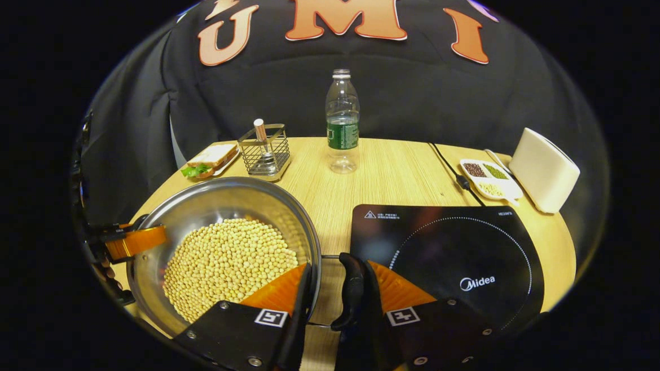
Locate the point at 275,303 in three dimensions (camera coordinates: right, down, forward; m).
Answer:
(-0.031, 0.074, 0.077)

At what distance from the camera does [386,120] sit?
0.539 m

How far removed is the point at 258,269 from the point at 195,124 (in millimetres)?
644

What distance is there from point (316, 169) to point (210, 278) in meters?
0.331

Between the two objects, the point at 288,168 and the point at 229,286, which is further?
the point at 288,168

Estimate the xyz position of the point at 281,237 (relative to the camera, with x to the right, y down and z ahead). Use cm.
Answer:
(-6.3, 7.6, 21.9)

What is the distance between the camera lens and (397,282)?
9.7 cm

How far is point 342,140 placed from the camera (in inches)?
13.39

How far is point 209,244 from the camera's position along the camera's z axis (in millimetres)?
206

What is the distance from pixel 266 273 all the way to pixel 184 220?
6.69 inches

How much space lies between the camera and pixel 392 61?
1.303 ft

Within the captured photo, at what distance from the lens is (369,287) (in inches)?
3.77

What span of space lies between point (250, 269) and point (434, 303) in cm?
19.9

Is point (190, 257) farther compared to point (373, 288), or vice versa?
point (190, 257)

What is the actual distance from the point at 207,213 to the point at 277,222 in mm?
127

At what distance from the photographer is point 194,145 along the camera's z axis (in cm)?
55.2

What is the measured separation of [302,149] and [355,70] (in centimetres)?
32.5

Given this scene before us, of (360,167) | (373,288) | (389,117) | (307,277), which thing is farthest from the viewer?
(389,117)

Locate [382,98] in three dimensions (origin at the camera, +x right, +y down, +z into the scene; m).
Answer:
(0.162, -0.312, 0.491)

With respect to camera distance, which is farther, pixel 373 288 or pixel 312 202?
pixel 312 202

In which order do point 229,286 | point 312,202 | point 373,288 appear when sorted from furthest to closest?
point 312,202 > point 229,286 > point 373,288

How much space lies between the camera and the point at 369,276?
109 millimetres

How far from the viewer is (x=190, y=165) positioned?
39.6cm
